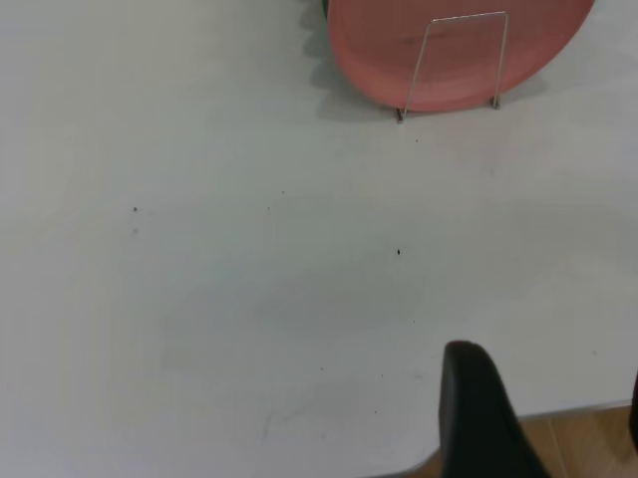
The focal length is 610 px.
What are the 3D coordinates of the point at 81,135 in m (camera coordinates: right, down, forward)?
(-0.211, -0.096, 0.532)

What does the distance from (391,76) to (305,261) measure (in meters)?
0.172

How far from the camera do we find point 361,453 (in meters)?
0.404

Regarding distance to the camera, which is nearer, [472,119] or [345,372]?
[345,372]

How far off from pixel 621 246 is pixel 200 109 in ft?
1.187

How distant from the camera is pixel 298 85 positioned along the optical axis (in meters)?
0.548

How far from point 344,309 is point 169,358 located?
13.0 cm

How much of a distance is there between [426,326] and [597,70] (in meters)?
0.288

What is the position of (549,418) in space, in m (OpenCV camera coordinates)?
(0.151, 0.117, 0.415)

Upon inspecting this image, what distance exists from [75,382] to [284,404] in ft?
0.488

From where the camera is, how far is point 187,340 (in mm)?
444

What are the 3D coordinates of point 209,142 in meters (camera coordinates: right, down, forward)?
(-0.099, -0.089, 0.523)

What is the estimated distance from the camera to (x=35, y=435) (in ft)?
1.370

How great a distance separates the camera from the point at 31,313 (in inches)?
18.06

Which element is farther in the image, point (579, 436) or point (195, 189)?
point (195, 189)

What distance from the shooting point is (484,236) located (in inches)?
18.58

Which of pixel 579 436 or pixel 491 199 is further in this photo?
pixel 491 199

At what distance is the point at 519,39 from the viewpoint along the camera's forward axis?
496 mm

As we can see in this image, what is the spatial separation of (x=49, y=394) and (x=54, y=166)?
0.196 m

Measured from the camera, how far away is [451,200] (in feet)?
1.600

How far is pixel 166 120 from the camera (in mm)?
535
